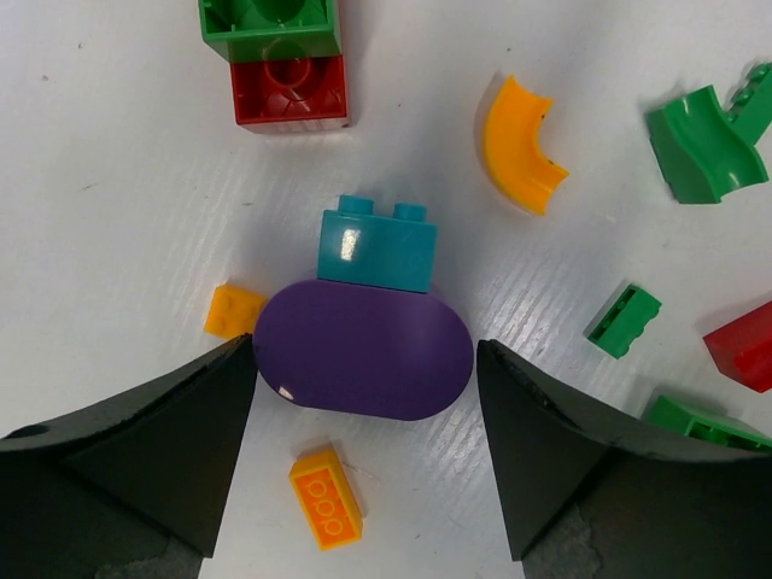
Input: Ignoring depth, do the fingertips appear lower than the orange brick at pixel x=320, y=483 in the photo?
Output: No.
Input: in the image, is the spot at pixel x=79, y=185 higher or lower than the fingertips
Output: Higher.
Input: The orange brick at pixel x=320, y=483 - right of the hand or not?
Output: No.
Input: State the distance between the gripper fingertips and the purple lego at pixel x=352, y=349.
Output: 1.7 cm.
